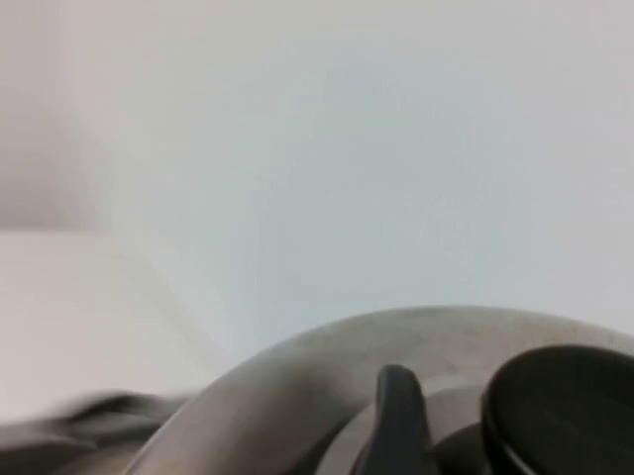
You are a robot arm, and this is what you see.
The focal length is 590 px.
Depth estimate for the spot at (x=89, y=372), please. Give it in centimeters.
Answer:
66.1 centimeters
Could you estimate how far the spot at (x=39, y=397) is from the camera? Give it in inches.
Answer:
24.0 inches
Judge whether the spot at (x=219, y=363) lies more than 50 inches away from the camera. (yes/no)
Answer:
no
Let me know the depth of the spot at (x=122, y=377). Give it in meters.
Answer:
0.668 meters
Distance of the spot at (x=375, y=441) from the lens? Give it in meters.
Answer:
0.088 meters
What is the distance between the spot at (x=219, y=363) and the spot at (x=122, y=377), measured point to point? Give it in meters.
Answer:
0.116 meters
